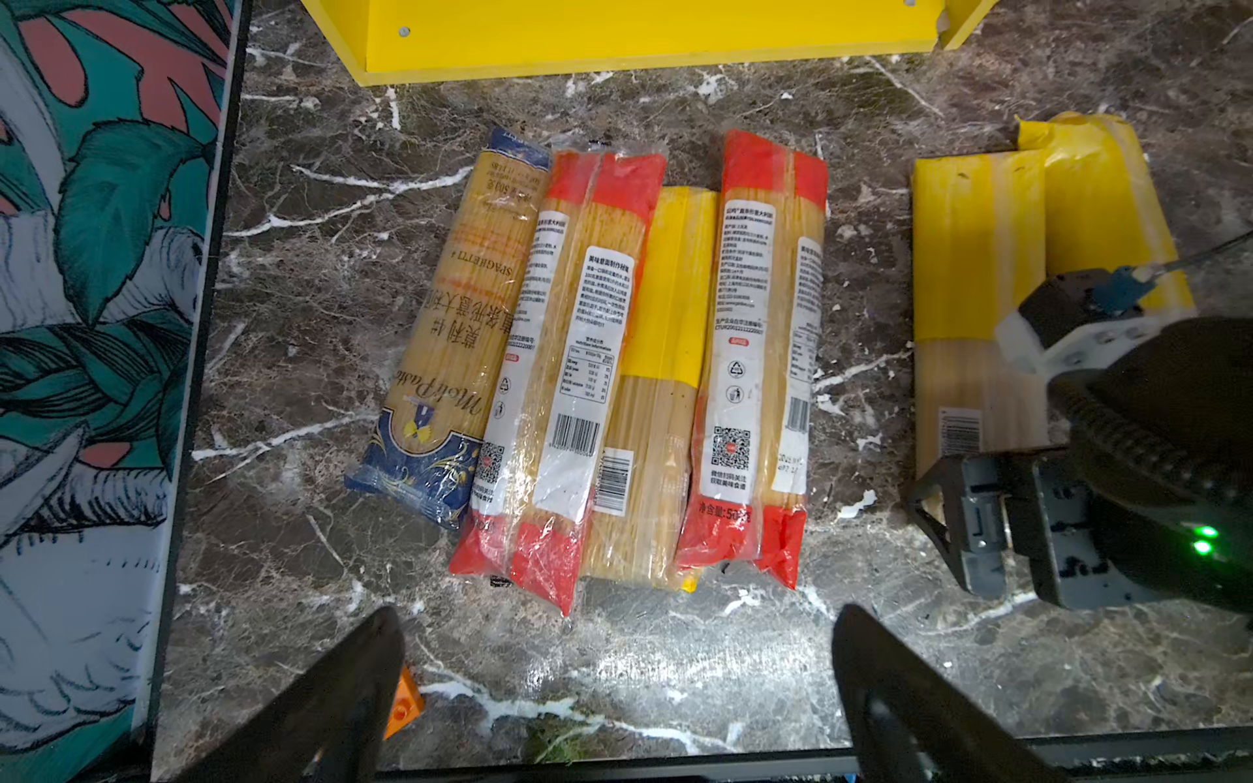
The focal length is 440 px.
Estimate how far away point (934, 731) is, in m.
0.067
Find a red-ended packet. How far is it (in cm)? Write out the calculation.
Position in the image: (750, 444)
Endpoints: (738, 559), (788, 149)
Span in pixels = sqrt((788 - 738)^2 + (559 - 149)^2) = 413 px
Actual span ≈ 26.4 cm
Depth = focal length * actual span / span in pixels = 440 * 26.4 / 413 = 28.1 cm
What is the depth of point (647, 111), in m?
0.365
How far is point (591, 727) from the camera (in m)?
0.281
